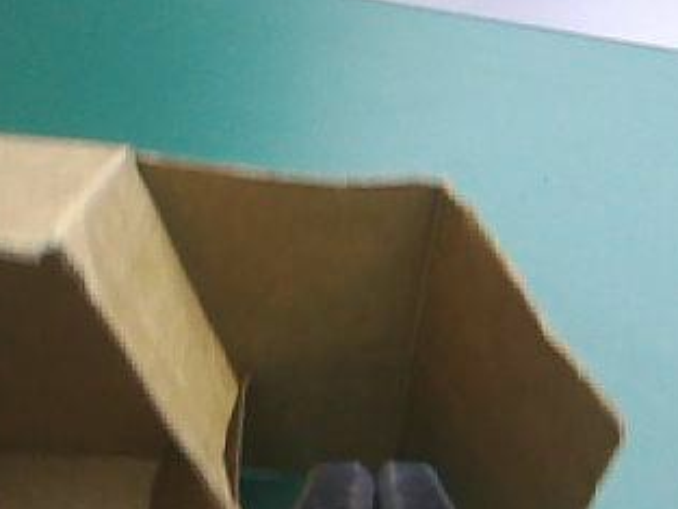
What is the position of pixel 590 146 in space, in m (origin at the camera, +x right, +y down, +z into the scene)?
(0.148, -0.064, 0.630)

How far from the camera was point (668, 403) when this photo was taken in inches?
20.00

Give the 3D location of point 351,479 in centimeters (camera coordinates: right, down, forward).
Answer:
(0.1, 2.4, 11.3)

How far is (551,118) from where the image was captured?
2.117 ft

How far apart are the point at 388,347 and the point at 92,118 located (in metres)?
0.278

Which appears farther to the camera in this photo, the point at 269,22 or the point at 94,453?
the point at 269,22

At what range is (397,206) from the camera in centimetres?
38.6

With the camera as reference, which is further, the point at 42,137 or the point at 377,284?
the point at 42,137

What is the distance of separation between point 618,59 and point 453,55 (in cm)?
10.6

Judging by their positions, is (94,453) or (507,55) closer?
(94,453)

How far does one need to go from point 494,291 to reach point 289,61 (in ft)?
1.140

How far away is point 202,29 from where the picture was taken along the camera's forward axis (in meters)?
0.691

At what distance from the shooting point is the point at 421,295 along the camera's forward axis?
417mm

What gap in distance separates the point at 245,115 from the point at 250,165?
0.140 ft

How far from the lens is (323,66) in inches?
26.38

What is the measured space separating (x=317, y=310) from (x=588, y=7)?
170.1 centimetres

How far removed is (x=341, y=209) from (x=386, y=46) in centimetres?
32.2

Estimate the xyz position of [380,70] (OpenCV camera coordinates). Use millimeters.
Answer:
(26, -116, 671)

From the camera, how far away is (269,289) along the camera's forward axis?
16.41 inches

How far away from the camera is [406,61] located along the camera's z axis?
677 mm

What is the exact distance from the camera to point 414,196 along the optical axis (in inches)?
15.08
